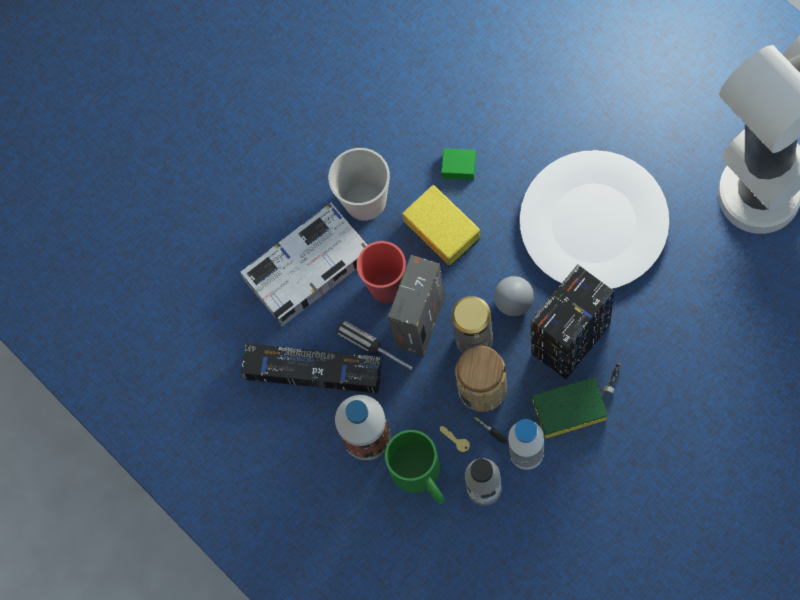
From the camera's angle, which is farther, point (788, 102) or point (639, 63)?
point (639, 63)

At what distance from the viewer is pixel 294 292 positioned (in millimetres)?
2657

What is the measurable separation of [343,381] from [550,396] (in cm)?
29.1

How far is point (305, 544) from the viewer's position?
2.59m

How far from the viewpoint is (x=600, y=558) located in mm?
2552

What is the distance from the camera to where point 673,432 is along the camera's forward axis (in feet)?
8.52

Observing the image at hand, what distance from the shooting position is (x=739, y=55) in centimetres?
275.8

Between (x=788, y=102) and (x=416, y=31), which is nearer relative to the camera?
(x=788, y=102)

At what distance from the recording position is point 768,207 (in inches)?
100.23

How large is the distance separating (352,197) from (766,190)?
1.980 ft

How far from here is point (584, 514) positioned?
2.57 meters

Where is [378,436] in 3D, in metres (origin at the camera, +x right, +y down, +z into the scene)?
(-0.029, 0.186, 2.525)

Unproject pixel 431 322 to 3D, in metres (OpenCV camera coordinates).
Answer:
(0.045, 0.032, 2.626)

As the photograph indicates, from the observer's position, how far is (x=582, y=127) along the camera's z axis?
2742 millimetres

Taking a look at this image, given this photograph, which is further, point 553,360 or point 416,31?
point 416,31

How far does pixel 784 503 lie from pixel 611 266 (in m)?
0.41

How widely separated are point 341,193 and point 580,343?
1.403 ft
